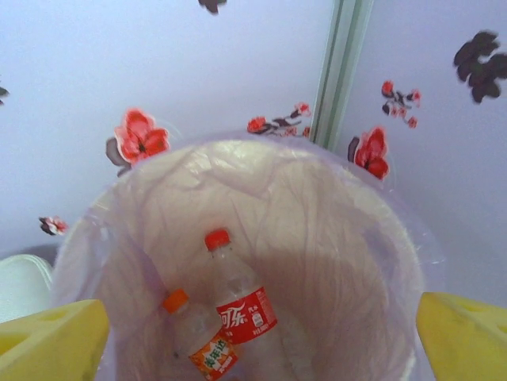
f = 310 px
Suppose another picture is butted against this photo's left edge. Is the liner nearer that shared border than the opposite edge?
no

Slicing the image top to bottom at a point between the orange-capped bottle at x=199, y=340 and the liner, would the orange-capped bottle at x=199, y=340 be in the right or left half?
left

To keep clear of the orange-capped bottle at x=199, y=340, which way should the gripper head, left or right, from the camera's view?
right

